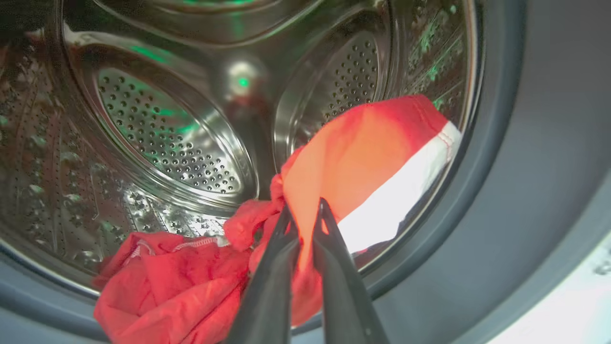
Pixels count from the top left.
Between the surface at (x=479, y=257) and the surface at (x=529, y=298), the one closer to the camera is the surface at (x=529, y=298).
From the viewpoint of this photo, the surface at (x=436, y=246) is 14 cm away.
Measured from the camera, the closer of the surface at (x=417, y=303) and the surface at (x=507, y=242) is the surface at (x=507, y=242).
